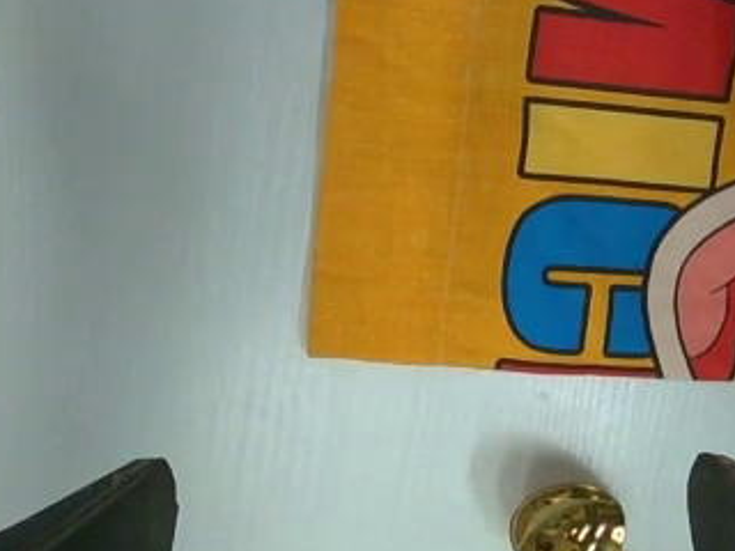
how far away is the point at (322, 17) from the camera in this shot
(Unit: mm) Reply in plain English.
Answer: In this image, the depth of the point at (322, 17) is roughly 299 millimeters.
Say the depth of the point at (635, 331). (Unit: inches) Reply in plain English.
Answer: From the lens, the point at (635, 331) is about 13.0 inches away.
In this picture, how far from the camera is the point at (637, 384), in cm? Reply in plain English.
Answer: In camera coordinates, the point at (637, 384) has a depth of 33.9 centimeters.
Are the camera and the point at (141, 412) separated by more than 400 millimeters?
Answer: No.
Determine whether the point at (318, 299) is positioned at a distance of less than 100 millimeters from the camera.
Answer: No.
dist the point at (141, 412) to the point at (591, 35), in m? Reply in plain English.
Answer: A straight line from the point at (141, 412) to the point at (591, 35) would be 0.204 meters long.
